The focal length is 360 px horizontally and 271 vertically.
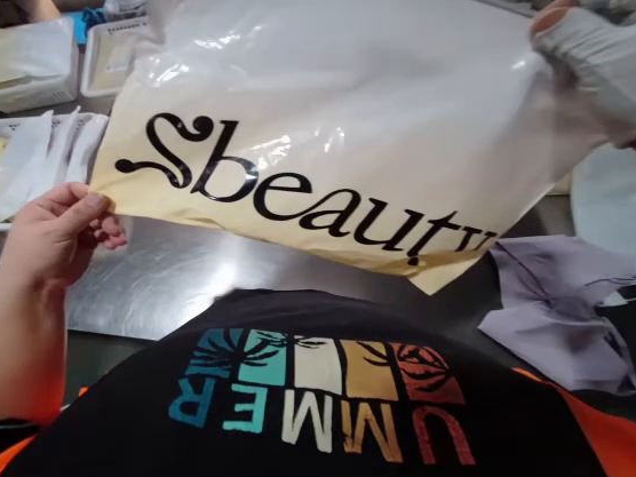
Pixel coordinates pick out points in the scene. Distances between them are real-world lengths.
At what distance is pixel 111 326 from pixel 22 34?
1.144 m

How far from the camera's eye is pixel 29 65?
811 millimetres

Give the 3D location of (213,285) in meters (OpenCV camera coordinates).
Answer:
(-0.209, 0.126, 0.710)

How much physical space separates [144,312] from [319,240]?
0.539 m

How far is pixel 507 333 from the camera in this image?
0.646 meters

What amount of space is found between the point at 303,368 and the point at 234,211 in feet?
0.482

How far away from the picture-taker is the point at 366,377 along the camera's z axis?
0.787 feet

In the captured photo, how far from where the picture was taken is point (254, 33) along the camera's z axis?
223 millimetres

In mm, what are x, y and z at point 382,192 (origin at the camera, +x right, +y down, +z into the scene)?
(43, -43, 276)

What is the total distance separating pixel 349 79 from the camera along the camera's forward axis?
0.243 m

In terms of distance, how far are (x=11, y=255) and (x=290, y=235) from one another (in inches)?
8.67

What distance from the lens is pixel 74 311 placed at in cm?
64.6

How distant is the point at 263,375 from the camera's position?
0.733 ft

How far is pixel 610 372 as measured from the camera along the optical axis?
0.655 metres

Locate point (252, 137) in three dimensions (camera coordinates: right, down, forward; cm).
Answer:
(-4.6, -9.5, 25.2)

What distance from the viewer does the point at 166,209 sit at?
26.3 cm
